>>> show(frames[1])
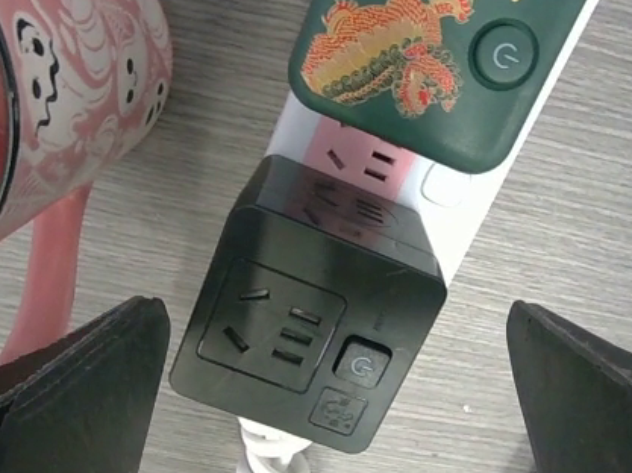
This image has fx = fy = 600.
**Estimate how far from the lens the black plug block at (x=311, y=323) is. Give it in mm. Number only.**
153

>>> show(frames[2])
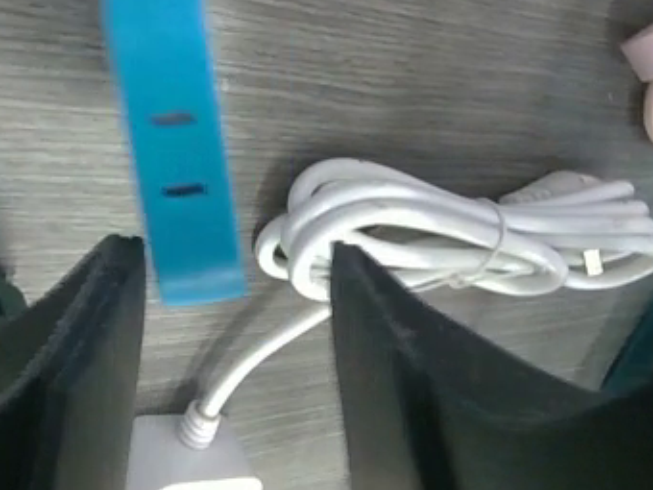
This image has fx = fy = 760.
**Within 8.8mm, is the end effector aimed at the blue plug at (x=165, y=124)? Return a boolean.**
False

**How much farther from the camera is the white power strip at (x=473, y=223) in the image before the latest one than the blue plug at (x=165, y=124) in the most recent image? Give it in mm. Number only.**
58

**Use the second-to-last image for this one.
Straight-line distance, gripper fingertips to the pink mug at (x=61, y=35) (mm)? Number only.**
87

